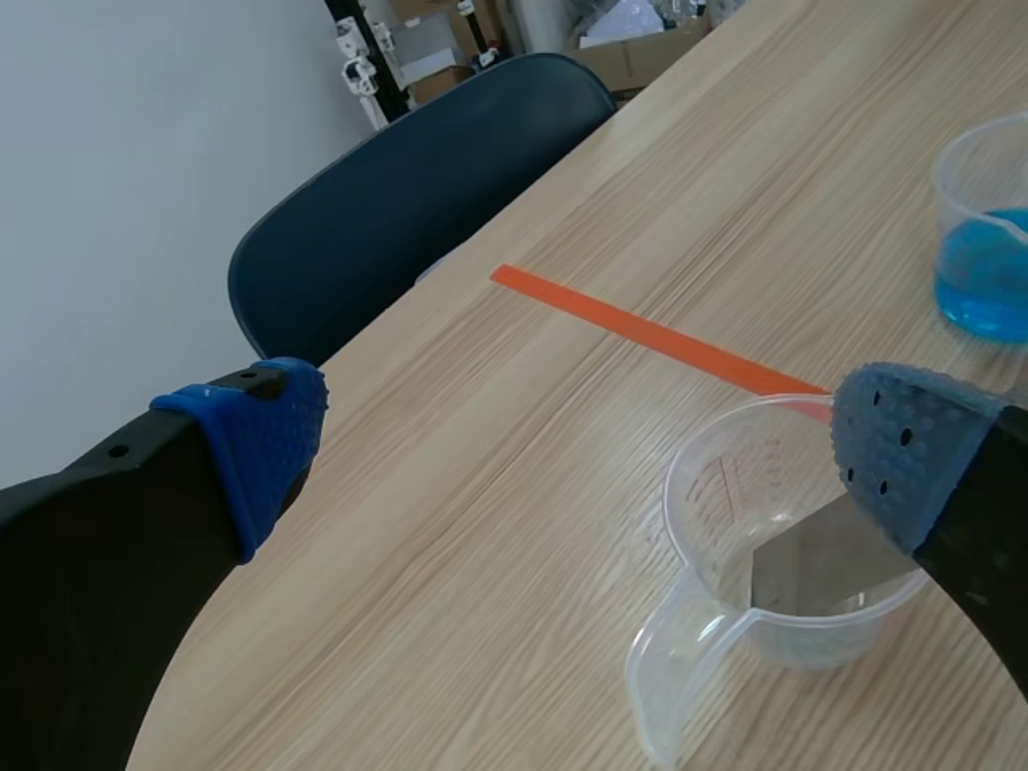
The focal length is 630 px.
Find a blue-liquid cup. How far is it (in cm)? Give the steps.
Location: (983, 167)
Edges: (981, 126), (981, 334)
Apparent size = 334 - 126 = 208 px
Actual size ~ 10.6 cm
Distance = focal length * actual size / apparent size = 630 * 10.6 / 208 = 32.1 cm
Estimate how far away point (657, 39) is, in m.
2.017
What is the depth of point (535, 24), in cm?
216.4
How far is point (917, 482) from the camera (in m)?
0.091
